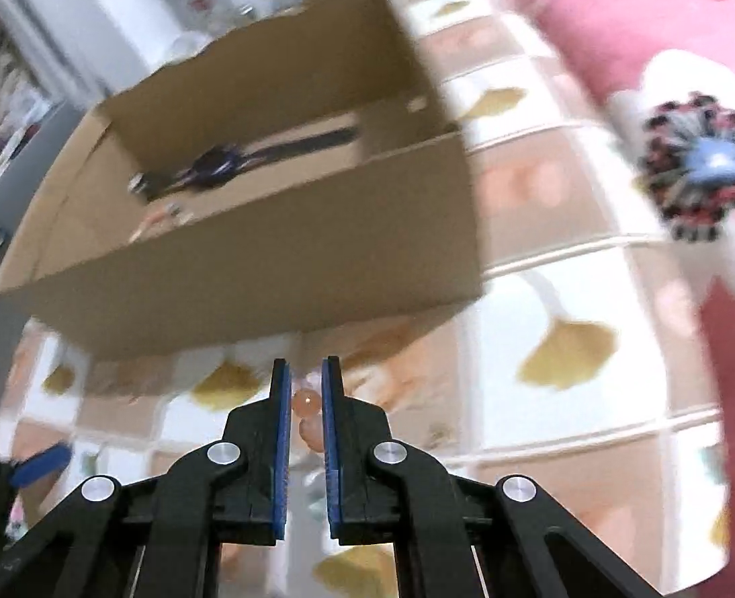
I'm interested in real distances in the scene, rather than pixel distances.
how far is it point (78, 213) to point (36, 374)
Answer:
Around 159 mm.
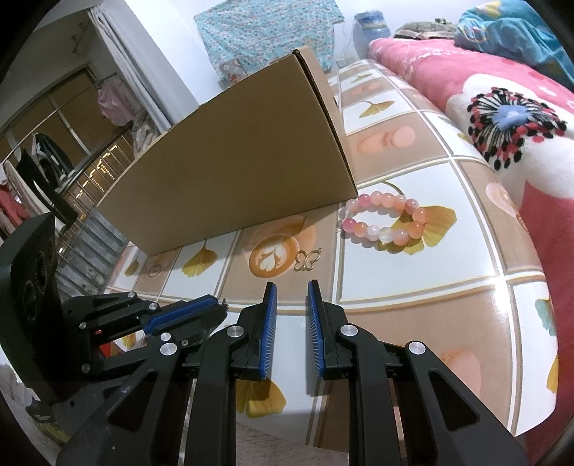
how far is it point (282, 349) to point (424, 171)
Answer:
Around 152 mm.
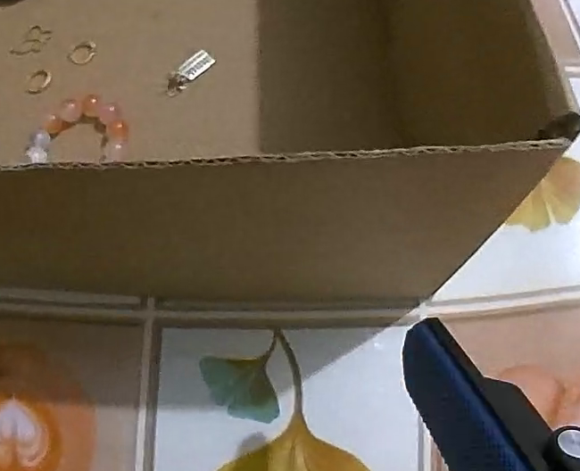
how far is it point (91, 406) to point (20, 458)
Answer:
Around 34 mm.
